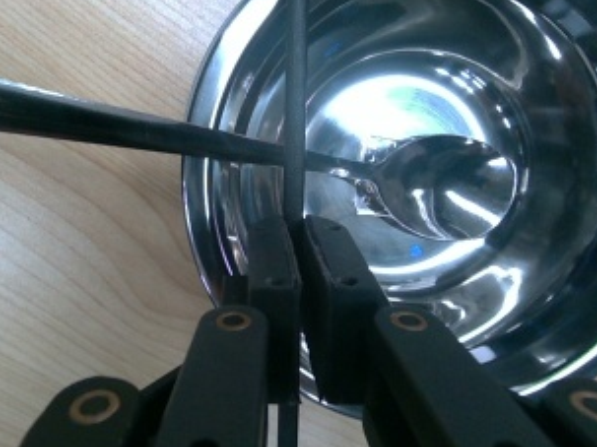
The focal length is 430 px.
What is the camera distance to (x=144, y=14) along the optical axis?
0.14 meters

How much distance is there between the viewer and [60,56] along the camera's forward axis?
0.473 feet

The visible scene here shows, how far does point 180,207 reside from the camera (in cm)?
15.7

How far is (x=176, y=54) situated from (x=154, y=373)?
0.402ft

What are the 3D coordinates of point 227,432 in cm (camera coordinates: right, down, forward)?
(-0.8, 2.4, 4.9)

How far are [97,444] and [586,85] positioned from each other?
0.13 m

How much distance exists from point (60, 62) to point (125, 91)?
0.03 m

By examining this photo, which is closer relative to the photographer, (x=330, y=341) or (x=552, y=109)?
(x=330, y=341)

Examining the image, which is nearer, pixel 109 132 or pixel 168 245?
pixel 109 132

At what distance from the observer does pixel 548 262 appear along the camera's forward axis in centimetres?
13.2

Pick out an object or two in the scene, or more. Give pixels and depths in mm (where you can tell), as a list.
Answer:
- thin black rod [294, 111]
- spoon [440, 184]: 138 mm
- shiny steel bowl [588, 140]: 118 mm

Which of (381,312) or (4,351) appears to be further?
(4,351)

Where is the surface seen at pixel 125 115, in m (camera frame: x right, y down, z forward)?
(-0.038, -0.024, 0.091)

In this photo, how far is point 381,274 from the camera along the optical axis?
162 mm

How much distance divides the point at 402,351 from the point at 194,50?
128mm

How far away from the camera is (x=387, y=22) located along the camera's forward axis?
0.385 ft

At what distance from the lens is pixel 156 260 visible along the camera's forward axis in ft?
0.52

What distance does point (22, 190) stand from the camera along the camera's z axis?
0.492 feet
